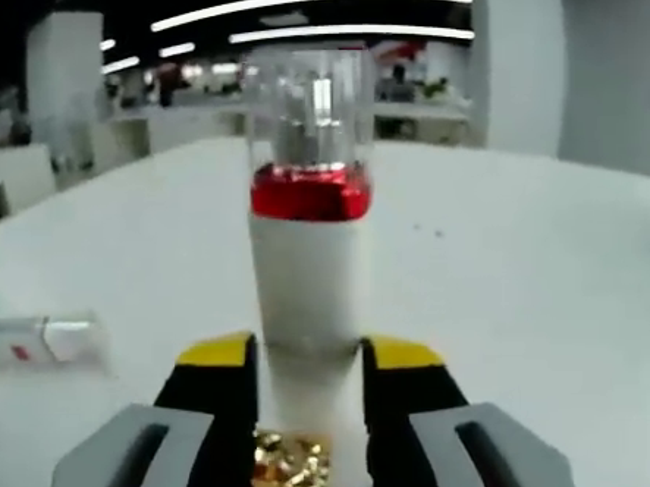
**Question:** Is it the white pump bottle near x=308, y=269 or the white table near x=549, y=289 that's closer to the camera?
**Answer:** The white pump bottle.

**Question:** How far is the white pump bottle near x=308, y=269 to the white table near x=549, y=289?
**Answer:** Roughly 255 millimeters.

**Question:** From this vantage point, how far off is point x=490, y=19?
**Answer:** Roughly 1767 millimeters.

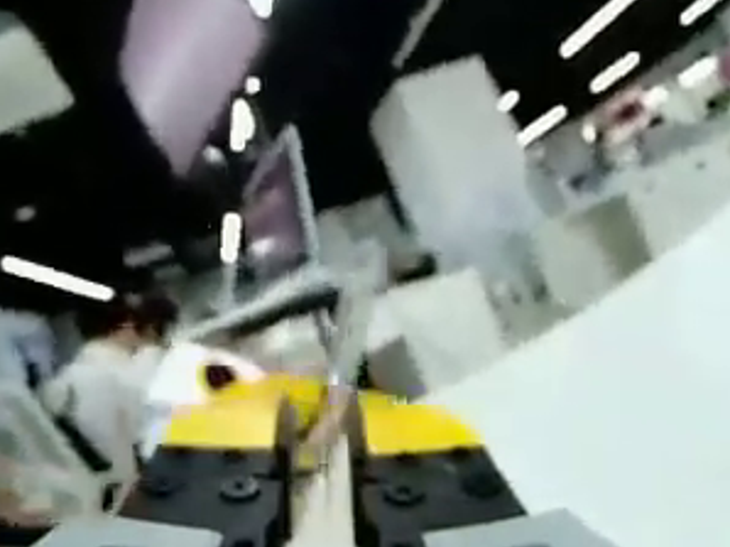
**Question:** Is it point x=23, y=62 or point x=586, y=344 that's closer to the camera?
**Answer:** Point x=586, y=344.

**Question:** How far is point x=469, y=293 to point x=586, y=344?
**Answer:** Roughly 1660 millimeters.

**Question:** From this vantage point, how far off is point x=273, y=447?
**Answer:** Roughly 89 millimeters.

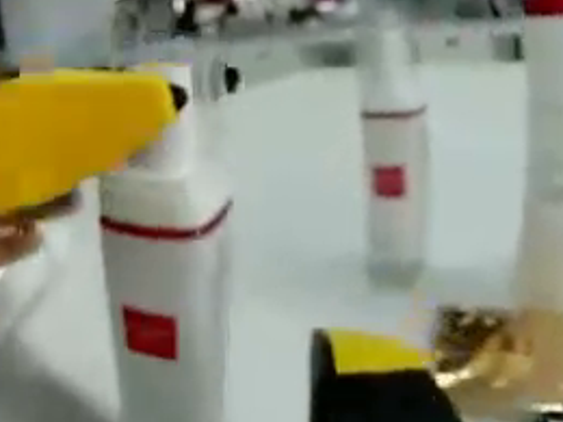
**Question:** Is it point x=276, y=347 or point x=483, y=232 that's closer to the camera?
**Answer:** Point x=276, y=347.

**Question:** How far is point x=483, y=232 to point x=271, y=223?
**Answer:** Roughly 138 millimeters.

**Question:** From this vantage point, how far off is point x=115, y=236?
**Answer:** Roughly 108 millimeters.

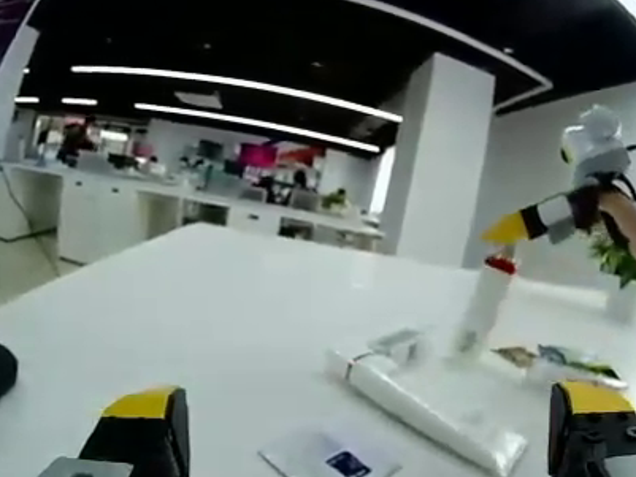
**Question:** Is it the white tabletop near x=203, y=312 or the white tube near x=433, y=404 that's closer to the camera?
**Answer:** The white tube.

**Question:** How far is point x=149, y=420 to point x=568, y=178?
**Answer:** Roughly 3367 millimeters.

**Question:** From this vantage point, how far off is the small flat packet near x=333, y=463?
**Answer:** Roughly 166 millimeters.

